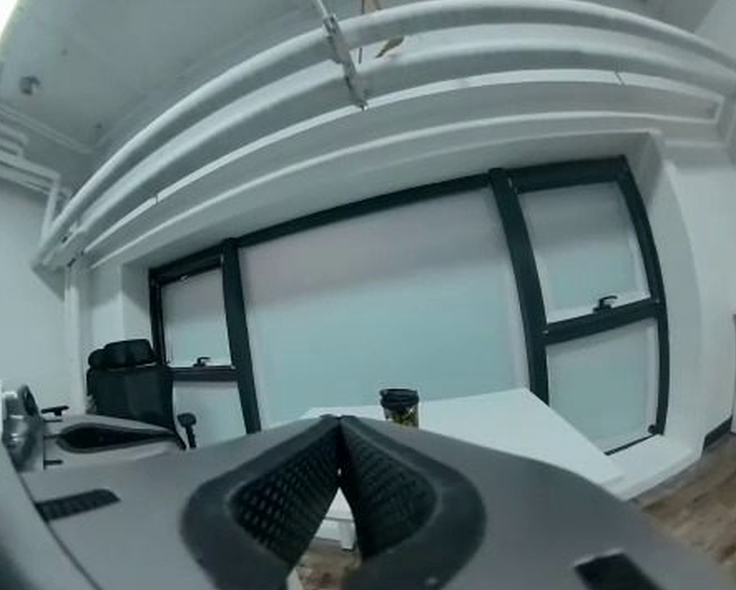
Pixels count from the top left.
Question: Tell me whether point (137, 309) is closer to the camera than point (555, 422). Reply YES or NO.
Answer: NO

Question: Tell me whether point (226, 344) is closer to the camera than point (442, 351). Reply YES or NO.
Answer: NO

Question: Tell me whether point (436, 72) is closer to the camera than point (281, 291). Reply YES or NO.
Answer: YES

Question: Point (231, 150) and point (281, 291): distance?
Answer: My estimate is 0.9 meters.

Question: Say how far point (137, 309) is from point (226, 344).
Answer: About 0.9 meters apart.

